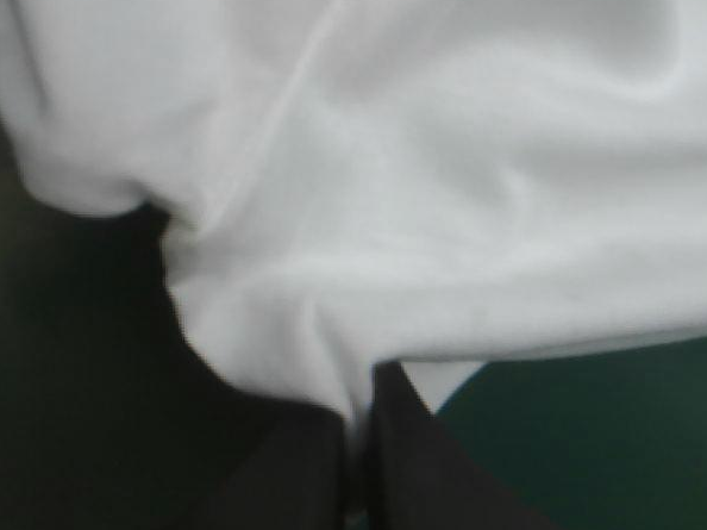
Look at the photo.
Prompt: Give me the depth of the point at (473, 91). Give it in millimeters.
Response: It's roughly 130 millimeters from the lens.

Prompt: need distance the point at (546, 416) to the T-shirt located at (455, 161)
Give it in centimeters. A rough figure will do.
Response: Roughly 8 centimeters.

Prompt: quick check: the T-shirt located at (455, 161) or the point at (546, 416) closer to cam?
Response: Closer: the T-shirt located at (455, 161)

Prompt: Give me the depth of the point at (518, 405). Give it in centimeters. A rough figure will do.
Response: 16 centimeters, roughly.

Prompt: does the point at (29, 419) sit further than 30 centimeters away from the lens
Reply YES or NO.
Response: NO

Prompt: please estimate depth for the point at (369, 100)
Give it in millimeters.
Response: That's 125 millimeters.

